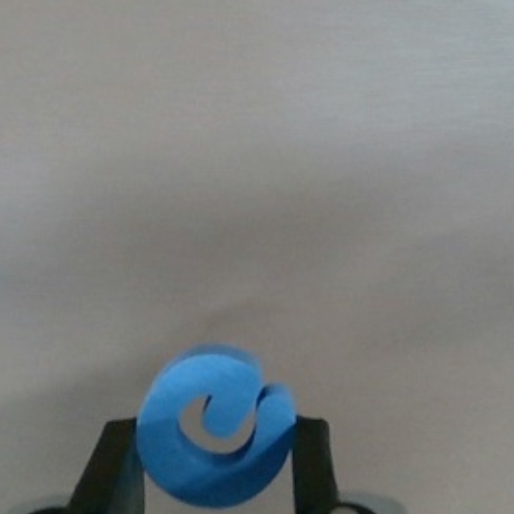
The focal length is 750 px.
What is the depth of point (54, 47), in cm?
22.5
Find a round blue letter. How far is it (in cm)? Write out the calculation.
Location: (212, 426)
Edge pixels: (156, 376), (268, 482)
Size in pixels = sqrt((268 - 156)^2 + (482 - 376)^2) = 154 px
True size: about 3.1 cm
Depth = focal length * true size / size in pixels = 750 * 3.1 / 154 = 15.1 cm
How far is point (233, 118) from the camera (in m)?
0.222
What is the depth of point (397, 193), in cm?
21.9
